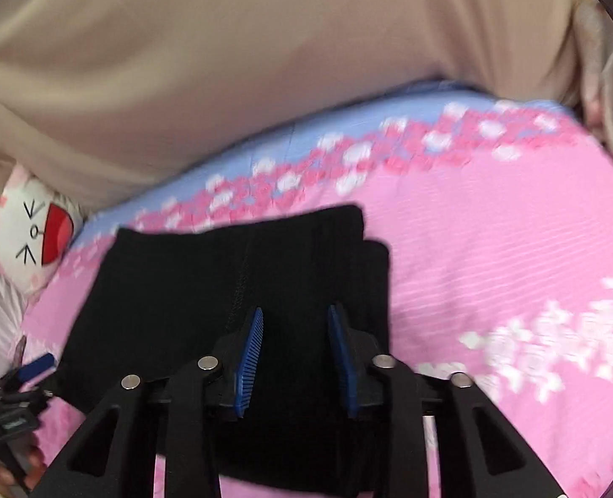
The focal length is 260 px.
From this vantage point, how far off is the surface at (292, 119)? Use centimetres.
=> roughly 40.0 centimeters
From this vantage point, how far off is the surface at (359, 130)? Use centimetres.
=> roughly 34.7 centimeters
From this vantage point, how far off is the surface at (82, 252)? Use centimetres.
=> roughly 49.1 centimeters
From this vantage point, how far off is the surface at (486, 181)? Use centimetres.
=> roughly 21.3 centimeters
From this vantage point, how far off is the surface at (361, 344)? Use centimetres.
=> roughly 9.1 centimeters
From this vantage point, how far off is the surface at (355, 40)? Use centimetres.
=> roughly 26.1 centimeters
